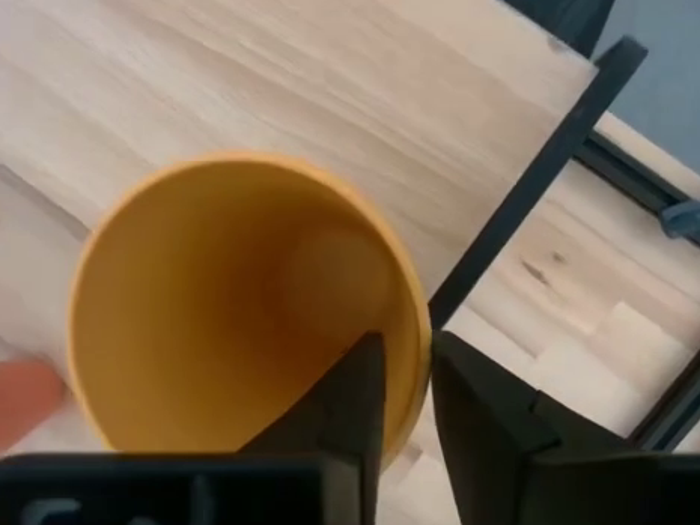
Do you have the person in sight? no
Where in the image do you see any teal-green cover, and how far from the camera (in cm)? not in the image
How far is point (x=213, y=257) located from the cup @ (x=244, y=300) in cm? 3.1 centimetres
